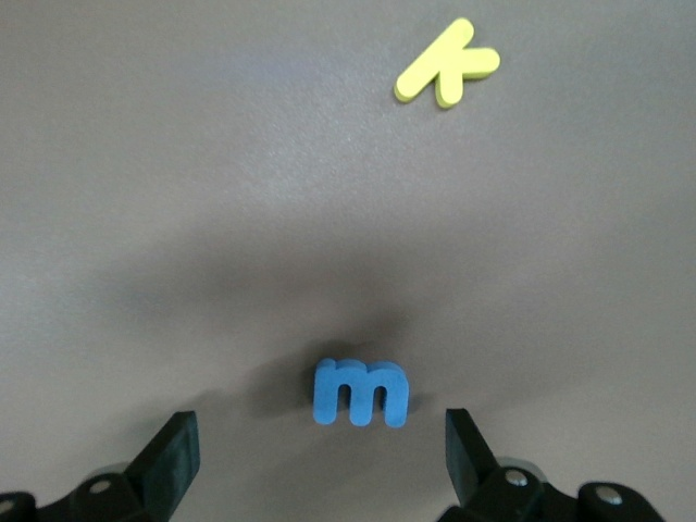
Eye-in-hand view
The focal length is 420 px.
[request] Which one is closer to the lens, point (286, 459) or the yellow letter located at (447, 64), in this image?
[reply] the yellow letter located at (447, 64)
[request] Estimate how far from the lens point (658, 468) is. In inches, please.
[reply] 6.9in
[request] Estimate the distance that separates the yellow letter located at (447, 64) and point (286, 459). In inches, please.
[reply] 6.3in
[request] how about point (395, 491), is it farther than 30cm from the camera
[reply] no
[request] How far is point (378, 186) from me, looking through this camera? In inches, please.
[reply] 6.1in
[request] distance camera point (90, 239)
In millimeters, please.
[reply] 154mm
